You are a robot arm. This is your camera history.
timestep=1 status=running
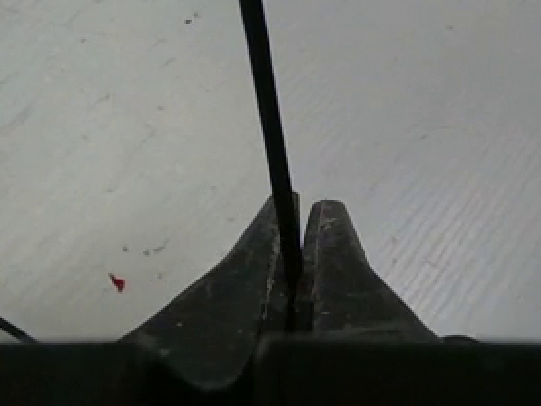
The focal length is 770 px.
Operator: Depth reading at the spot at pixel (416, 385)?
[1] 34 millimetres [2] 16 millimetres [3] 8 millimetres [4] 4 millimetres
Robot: 1
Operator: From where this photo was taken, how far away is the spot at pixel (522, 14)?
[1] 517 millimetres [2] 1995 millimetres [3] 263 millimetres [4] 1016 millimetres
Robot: 3
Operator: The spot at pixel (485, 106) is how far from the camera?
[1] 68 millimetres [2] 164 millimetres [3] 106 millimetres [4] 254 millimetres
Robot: 4
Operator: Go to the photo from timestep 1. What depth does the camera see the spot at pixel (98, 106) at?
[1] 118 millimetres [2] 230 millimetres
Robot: 2
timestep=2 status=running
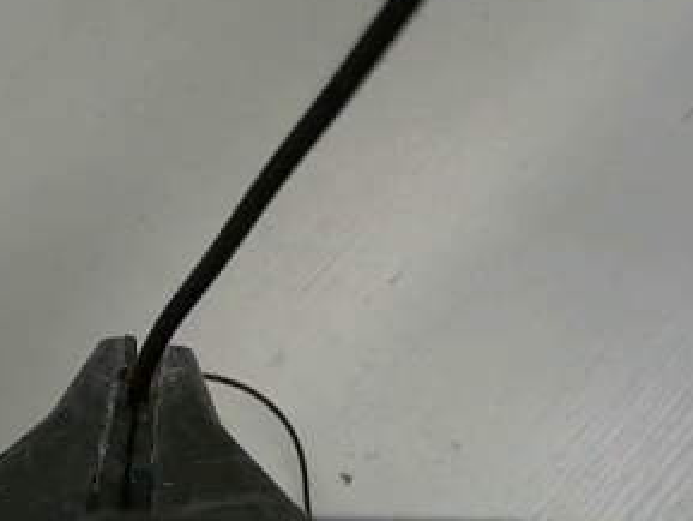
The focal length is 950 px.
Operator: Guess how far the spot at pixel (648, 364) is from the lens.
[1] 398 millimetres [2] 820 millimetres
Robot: 1
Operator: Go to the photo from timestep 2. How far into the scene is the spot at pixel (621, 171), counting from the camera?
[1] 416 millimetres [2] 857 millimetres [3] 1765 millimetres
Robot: 1
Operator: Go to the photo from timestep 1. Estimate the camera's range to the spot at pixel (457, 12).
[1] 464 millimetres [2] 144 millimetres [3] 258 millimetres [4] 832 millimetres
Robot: 3
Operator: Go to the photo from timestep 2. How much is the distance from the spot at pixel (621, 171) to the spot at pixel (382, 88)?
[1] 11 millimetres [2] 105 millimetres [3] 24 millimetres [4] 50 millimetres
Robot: 2
